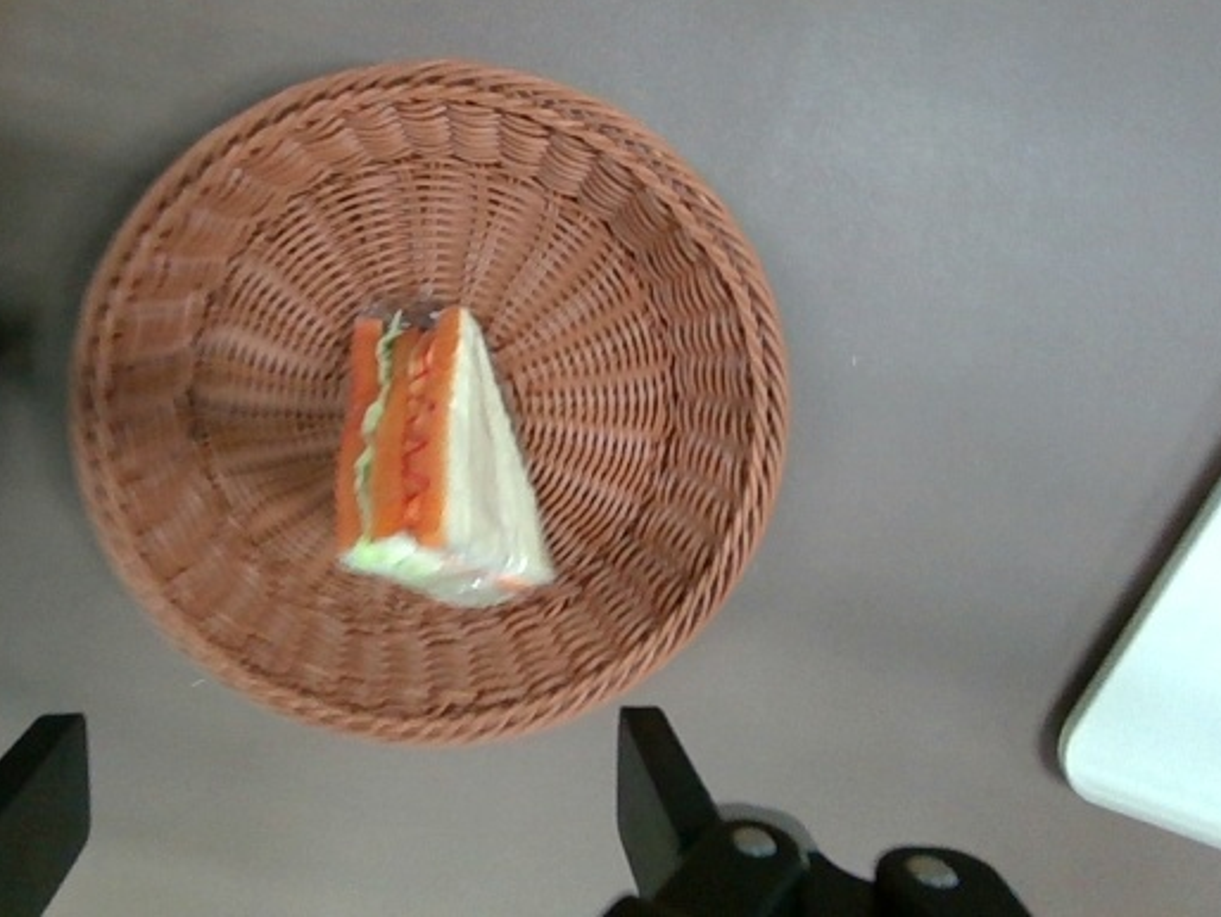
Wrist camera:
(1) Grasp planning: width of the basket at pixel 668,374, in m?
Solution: Around 0.288 metres
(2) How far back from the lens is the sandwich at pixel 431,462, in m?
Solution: Around 0.323 metres
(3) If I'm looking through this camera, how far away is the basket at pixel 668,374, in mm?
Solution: Around 419 millimetres
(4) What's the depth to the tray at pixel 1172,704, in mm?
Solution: Around 484 millimetres
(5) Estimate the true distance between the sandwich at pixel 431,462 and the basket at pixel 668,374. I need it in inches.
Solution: Around 5.7 inches
